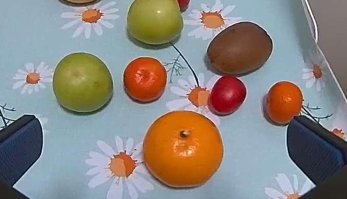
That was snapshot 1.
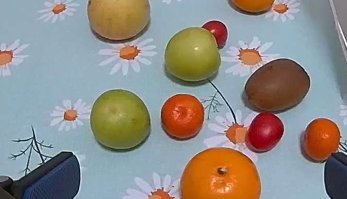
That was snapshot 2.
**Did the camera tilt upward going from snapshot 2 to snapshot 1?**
no

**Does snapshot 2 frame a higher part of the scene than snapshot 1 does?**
yes

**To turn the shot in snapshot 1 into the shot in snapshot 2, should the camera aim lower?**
no

